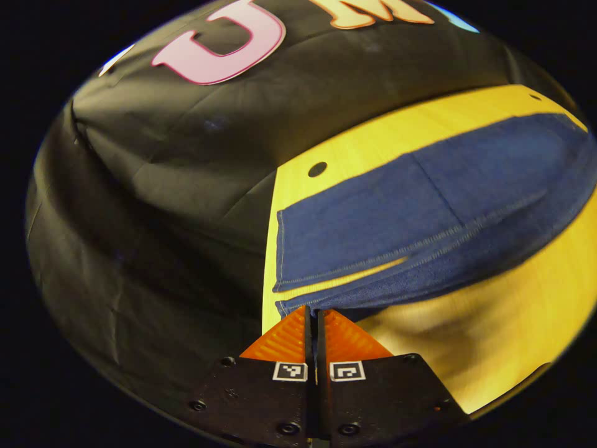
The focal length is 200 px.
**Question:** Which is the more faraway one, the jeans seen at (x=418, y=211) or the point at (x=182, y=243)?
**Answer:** The point at (x=182, y=243).

